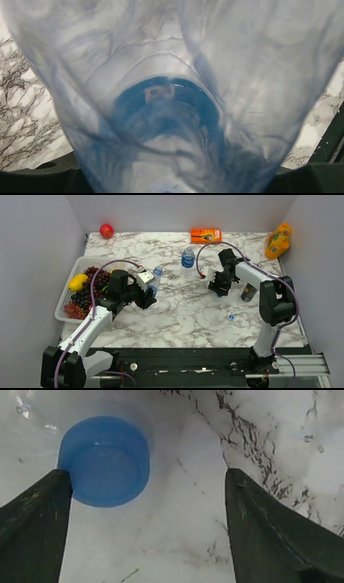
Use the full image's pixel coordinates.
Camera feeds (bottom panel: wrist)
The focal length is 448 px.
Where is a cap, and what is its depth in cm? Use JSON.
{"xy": [105, 460], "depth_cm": 15.0}
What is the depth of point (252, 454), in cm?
17.0
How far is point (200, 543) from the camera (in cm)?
19.3
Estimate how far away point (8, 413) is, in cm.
15.3
